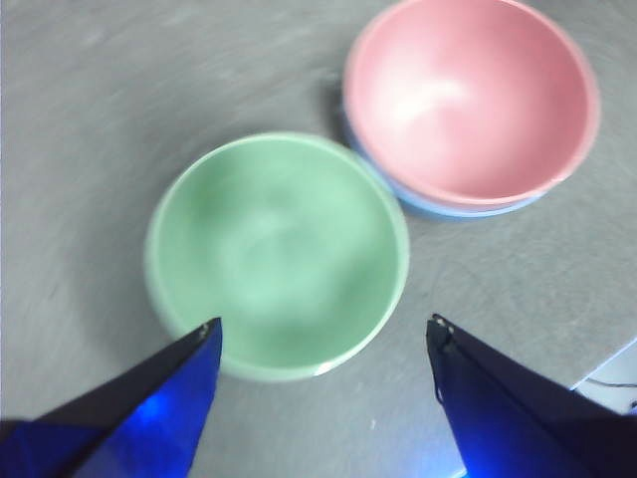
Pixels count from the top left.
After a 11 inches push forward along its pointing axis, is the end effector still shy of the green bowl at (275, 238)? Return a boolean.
false
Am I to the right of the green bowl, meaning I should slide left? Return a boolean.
true
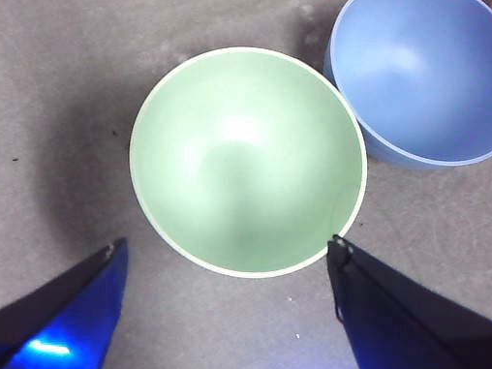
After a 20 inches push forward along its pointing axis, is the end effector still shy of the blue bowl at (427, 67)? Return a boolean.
false
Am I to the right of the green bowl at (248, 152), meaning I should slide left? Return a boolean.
false
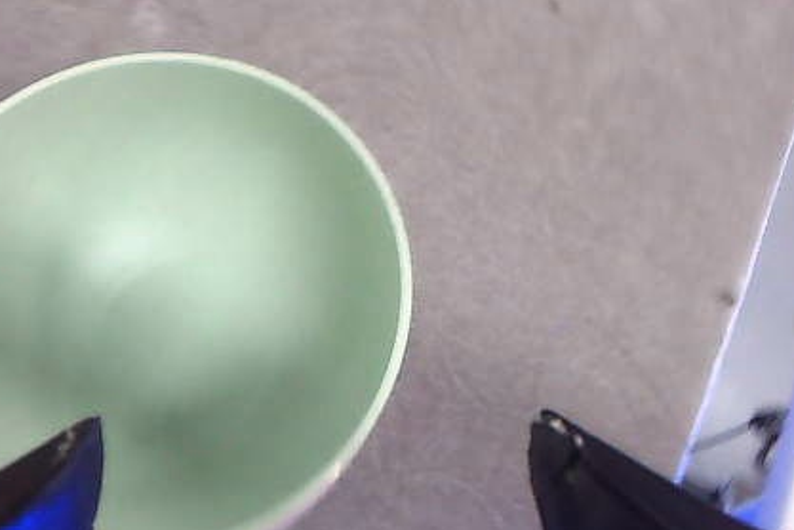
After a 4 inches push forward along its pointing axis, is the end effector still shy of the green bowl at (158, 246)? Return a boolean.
true
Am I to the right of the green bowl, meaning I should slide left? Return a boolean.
true
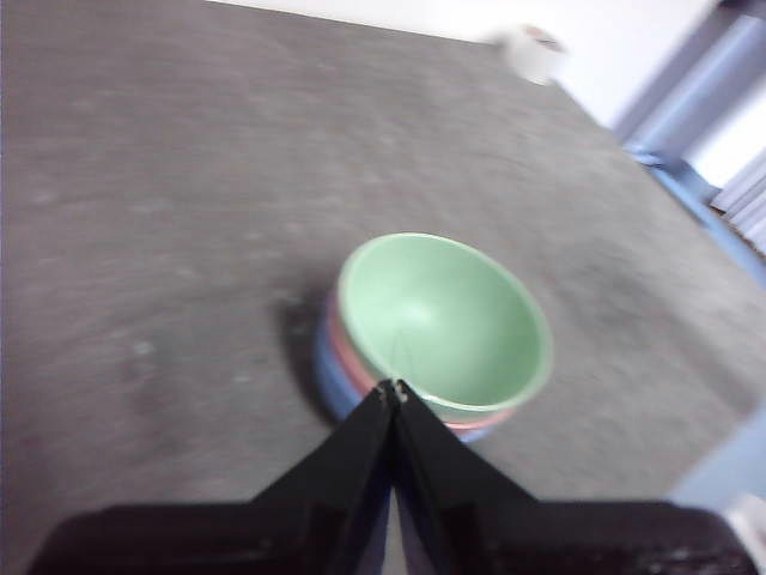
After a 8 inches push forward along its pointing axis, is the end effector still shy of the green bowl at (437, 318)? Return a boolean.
true
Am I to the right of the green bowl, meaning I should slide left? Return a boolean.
false
